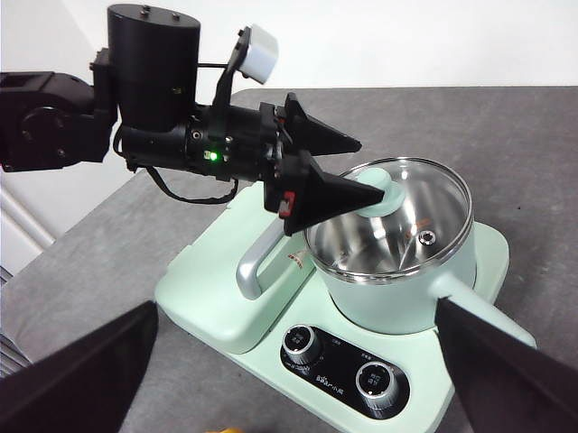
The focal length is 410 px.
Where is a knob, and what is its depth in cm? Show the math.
Position in the image: (376, 382)
Edges: (360, 391), (395, 379)
Size in the image = √((395 − 360)² + (391 − 379)²) = 37 px
Real size ≈ 3.1 cm
Depth = focal length × real size ÷ size in the image = 410 × 3.1 ÷ 37 = 34.4 cm
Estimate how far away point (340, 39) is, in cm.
84.4
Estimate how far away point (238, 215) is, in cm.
55.7
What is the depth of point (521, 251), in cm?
46.7
